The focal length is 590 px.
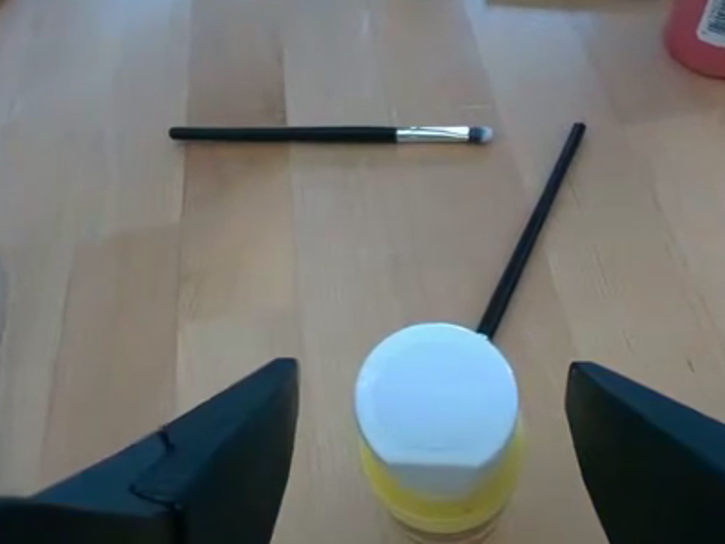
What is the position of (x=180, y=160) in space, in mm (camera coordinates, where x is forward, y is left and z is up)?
(266, 82, 50)

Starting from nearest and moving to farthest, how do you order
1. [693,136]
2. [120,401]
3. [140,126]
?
[120,401] → [693,136] → [140,126]

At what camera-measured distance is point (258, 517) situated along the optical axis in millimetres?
84

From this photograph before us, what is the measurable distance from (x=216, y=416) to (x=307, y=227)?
16.2cm

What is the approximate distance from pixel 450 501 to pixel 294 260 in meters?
0.144

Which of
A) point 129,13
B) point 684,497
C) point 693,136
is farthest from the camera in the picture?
point 129,13

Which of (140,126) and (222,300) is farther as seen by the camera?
(140,126)

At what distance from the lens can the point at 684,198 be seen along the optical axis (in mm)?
220

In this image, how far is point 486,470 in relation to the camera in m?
0.094

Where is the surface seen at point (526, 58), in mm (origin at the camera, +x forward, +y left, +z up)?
(268, -75, 97)

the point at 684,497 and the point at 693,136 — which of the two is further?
the point at 693,136

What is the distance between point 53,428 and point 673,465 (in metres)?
0.204

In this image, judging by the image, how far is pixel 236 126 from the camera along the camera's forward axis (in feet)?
0.890

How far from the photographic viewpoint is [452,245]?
0.733 feet

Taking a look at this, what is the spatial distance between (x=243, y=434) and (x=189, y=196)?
0.195m

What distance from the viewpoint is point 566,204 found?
8.89 inches

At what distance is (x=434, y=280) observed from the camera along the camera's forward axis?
0.217 meters

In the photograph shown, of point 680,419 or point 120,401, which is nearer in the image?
point 680,419

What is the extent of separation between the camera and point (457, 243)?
224 mm

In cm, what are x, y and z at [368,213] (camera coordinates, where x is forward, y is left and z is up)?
(23.7, -0.3, 2.4)

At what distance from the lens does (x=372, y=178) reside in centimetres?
24.5

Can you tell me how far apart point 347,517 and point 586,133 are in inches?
6.96

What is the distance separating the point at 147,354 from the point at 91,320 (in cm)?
3.0
